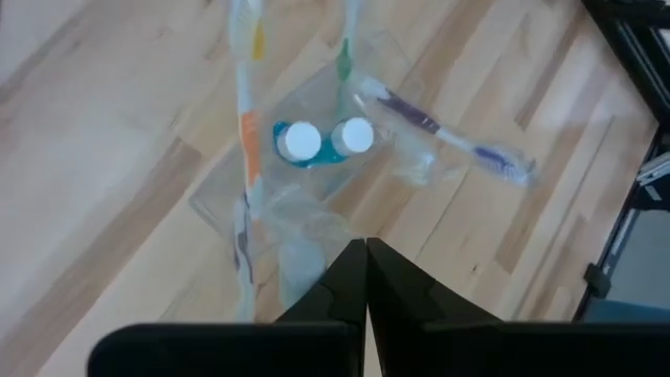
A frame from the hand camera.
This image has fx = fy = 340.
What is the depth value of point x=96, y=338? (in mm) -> 245 mm
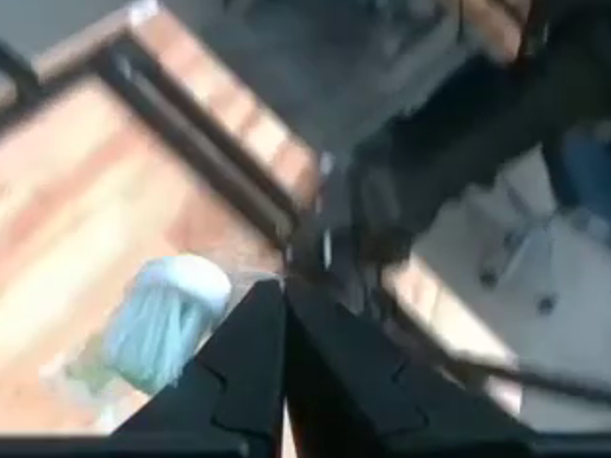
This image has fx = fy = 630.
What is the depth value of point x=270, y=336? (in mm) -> 82 mm
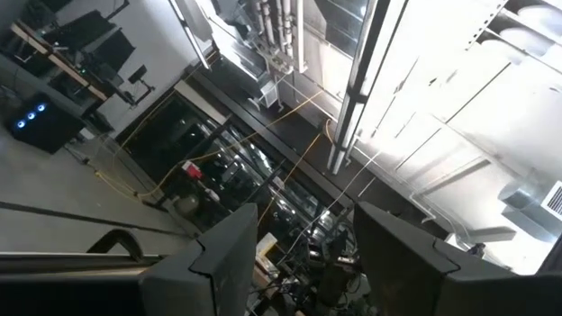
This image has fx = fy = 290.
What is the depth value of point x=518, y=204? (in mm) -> 2870 mm
